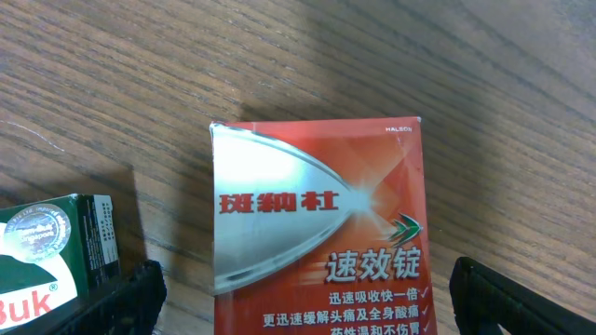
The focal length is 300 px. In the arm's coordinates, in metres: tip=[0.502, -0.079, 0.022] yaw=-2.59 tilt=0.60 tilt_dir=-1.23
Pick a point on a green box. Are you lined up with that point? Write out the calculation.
Green box: pixel (47, 247)
Going straight down, the gripper lands at: (296, 274)
Offset right in the image ≈ -0.076 m
Offset up in the image ≈ 0.009 m
Image right, in the arm's axes = (cos(yaw), sin(yaw)) = (cos(-2.59), sin(-2.59)) = (-0.852, -0.524)
Image up, in the arm's axes = (-sin(yaw), cos(yaw)) = (0.524, -0.852)
Move = offset right × image right + offset up × image up = -0.076 × (-0.852, -0.524) + 0.009 × (0.524, -0.852) = (0.069, 0.032) m
Target = tip + move = (0.502, -0.079) + (0.069, 0.032) = (0.571, -0.047) m
Length of the move = √(0.069² + 0.032²) = 0.076 m
Lined up (within 0.02 m)? 0.076 ≥ 0.02, so no
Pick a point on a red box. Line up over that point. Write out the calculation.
Red box: pixel (317, 205)
Going straight down, the gripper lands at: (296, 274)
Offset right in the image ≈ 0.006 m
Offset up in the image ≈ 0.022 m
Image right, in the arm's axes = (cos(yaw), sin(yaw)) = (cos(-2.59), sin(-2.59)) = (-0.852, -0.524)
Image up, in the arm's axes = (-sin(yaw), cos(yaw)) = (0.524, -0.852)
Move = offset right × image right + offset up × image up = 0.006 × (-0.852, -0.524) + 0.022 × (0.524, -0.852) = (0.006, -0.022) m
Target = tip + move = (0.502, -0.079) + (0.006, -0.022) = (0.508, -0.101) m
Length of the move = √(0.006² + (-0.022)²) = 0.023 m
Lined up already (within 0.02 m)? 0.023 ≥ 0.02, so no
